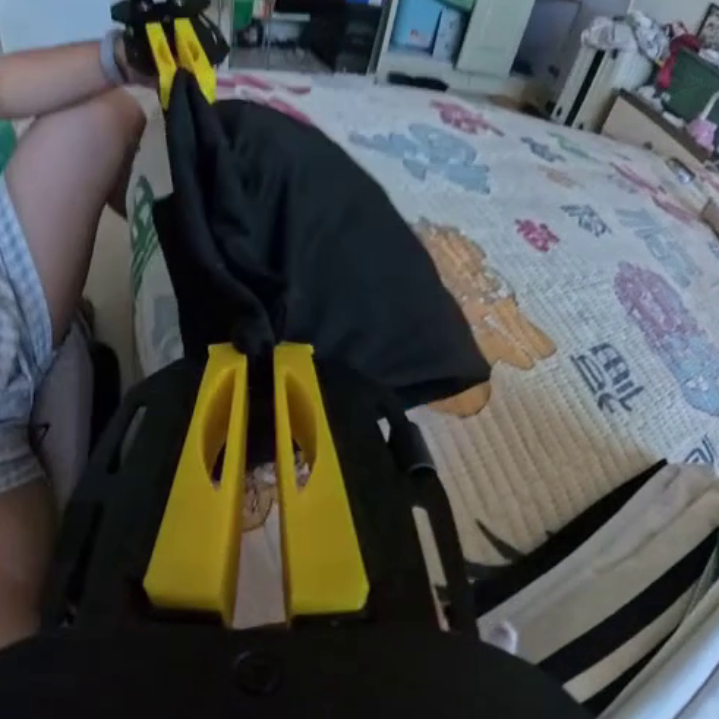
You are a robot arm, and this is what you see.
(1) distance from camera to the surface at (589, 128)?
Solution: About 2.008 metres.
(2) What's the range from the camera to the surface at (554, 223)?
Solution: About 0.507 metres from the camera.
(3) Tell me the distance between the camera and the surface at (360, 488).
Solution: I'd estimate 0.078 metres.
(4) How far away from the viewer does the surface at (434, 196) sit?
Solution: About 0.465 metres from the camera.
